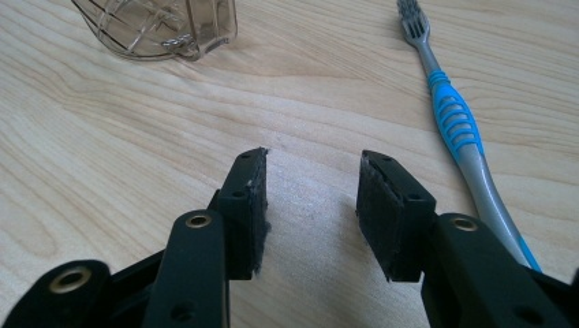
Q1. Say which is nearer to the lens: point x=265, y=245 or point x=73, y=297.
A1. point x=73, y=297

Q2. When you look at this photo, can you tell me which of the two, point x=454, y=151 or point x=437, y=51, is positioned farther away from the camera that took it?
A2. point x=437, y=51

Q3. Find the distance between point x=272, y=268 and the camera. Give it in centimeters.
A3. 10.1

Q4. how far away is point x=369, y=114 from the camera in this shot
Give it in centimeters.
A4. 13.6

